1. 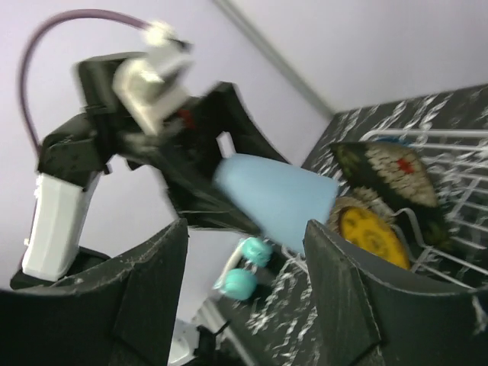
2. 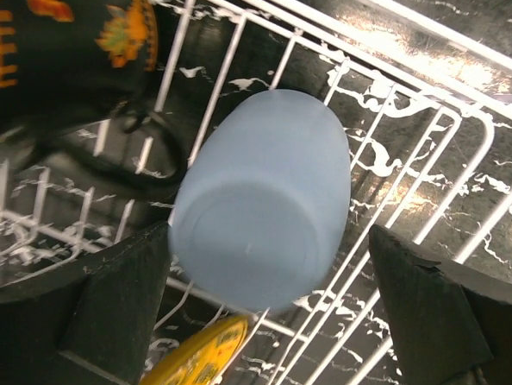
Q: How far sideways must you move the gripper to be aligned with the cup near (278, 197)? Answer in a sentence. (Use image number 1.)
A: To line the gripper up with the cup near (278, 197), it needs to move 2.9 cm right.
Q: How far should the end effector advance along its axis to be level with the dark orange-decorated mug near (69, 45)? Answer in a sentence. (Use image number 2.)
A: Along where the gripper points, the separation between its tips and the dark orange-decorated mug near (69, 45) is 3.0 cm.
